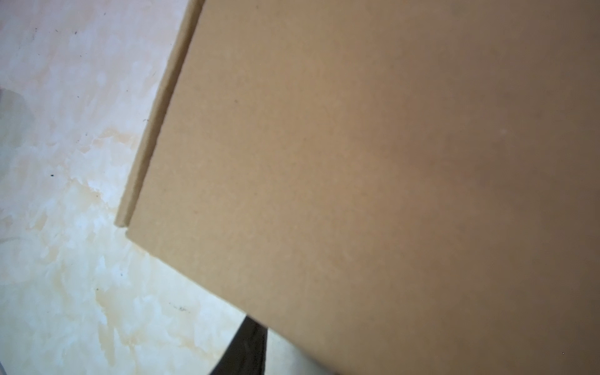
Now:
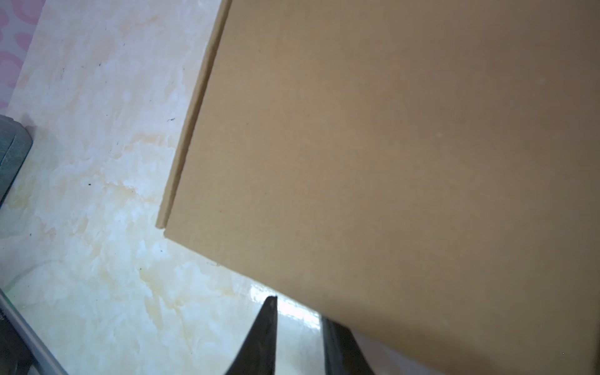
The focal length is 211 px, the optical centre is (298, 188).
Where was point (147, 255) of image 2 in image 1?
[105, 275]
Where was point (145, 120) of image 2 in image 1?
[119, 113]
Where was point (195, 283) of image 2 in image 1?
[154, 323]
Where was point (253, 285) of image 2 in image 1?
[217, 344]
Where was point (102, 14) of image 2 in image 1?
out of view
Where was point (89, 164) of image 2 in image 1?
[54, 151]
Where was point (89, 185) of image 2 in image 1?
[52, 176]
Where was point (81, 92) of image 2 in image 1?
[52, 62]
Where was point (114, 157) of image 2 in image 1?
[82, 149]
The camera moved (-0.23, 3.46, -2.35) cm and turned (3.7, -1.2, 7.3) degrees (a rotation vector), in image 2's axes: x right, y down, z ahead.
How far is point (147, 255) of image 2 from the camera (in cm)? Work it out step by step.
Same point in image 1: (105, 275)
Lens distortion: small
With the camera's turn undone = (105, 275) rotated by (-3.7, 1.2, -7.3) degrees = (120, 314)
Disparity in y = 314 - 255 = 59 px
Pixels from centre = 314 - 188 = 126 px
Depth = (focal length * move down - pixels from centre * move ahead) / disparity = (211 * 3.46 - 126 * (-2.35)) / 59 = (730.06 - (-296.1)) / 59 = 1026.16 / 59 = 17.4 cm
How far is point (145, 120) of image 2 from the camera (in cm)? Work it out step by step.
Same point in image 1: (119, 113)
Lens distortion: small
With the camera's turn undone = (119, 113) rotated by (-3.7, 1.2, -7.3) degrees = (122, 151)
Disparity in y = 151 - 120 = 31 px
Pixels from centre = 151 - 188 = -37 px
Depth = (focal length * move down - pixels from centre * move ahead) / disparity = (211 * 3.46 - (-37) * (-2.35)) / 31 = (730.06 - 86.95) / 31 = 643.11 / 31 = 20.7 cm
